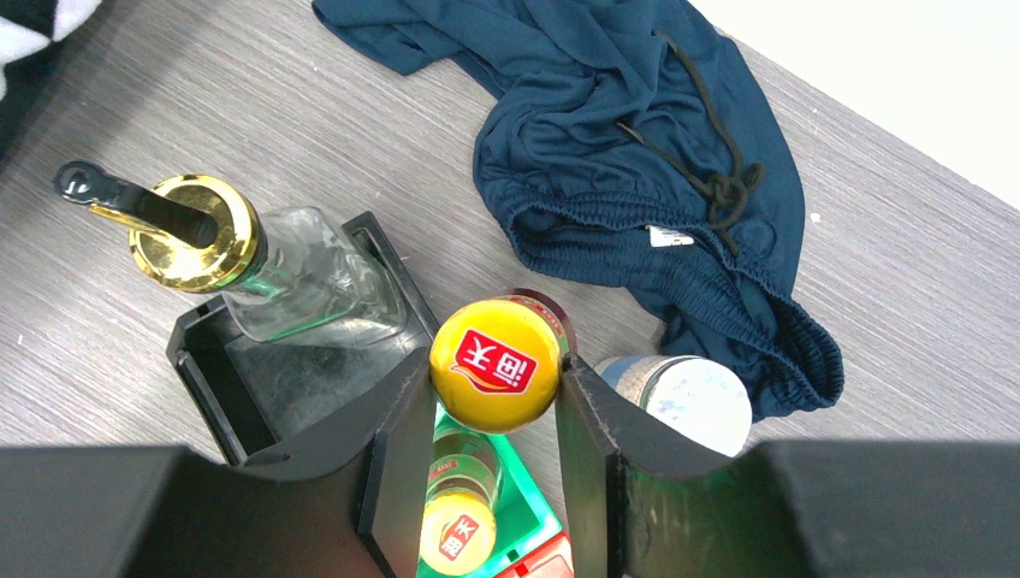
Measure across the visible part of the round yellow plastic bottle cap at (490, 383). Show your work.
Physical size ≈ 3.3 cm
Edge pixels: (479, 430), (511, 301)
Apparent size = √((511 − 479)² + (430 − 301)²) = 133 px
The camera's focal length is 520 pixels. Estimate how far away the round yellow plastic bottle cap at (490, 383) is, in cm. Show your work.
Distance from the camera = focal length × physical size ÷ apparent size = 520 × 3.3 ÷ 133 = 12.9 cm
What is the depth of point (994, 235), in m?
0.450
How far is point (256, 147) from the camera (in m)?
0.423
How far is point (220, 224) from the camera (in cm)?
15.0
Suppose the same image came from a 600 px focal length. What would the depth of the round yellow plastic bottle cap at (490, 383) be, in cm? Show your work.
Distance from the camera = focal length × physical size ÷ apparent size = 600 × 3.3 ÷ 133 = 14.9 cm
